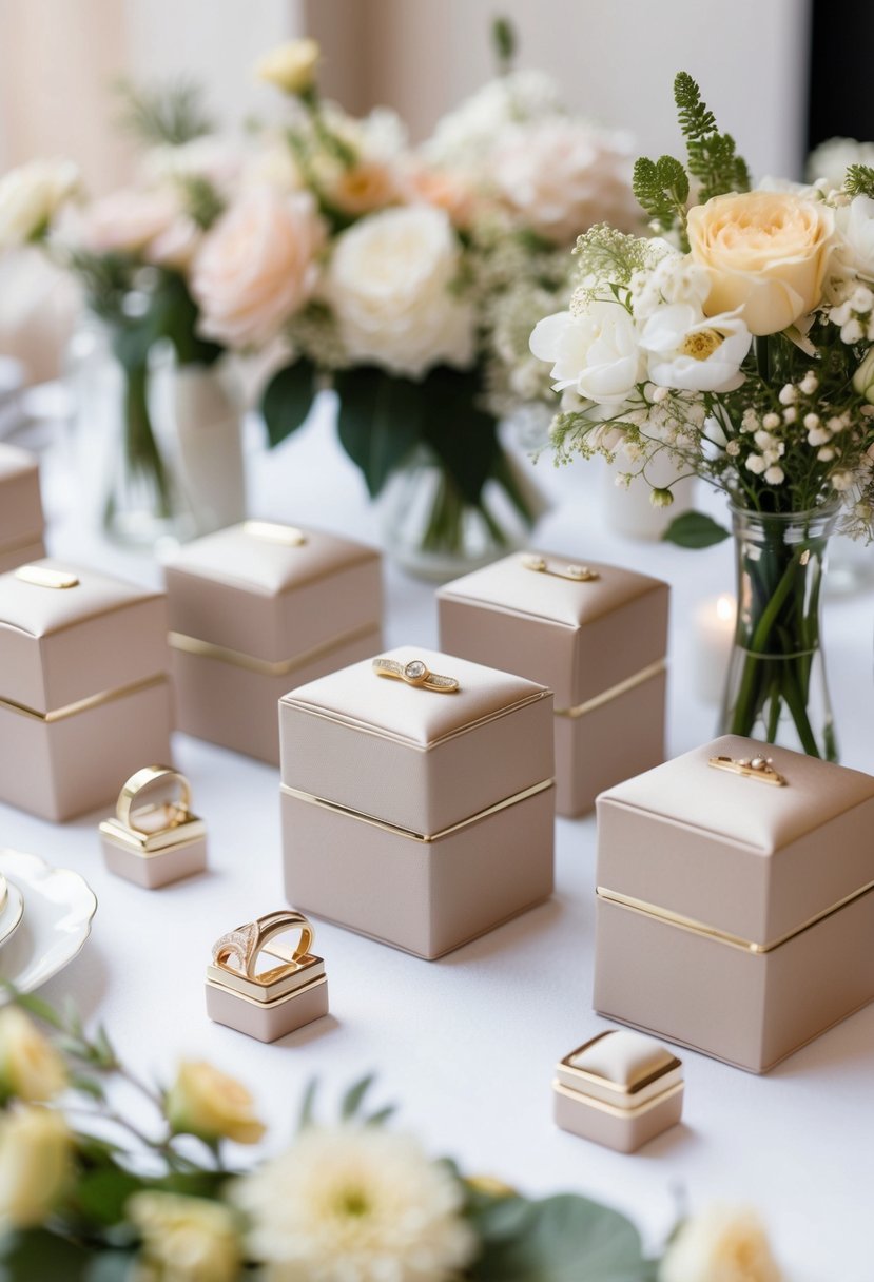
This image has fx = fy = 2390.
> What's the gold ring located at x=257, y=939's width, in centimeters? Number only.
1.7
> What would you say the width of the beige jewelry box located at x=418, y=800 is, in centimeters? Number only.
7.7
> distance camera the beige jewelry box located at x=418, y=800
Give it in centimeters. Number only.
66.4
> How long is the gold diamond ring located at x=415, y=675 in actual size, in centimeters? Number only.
2.6
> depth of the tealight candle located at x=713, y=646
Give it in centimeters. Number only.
82.1
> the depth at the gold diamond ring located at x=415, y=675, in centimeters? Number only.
68.5
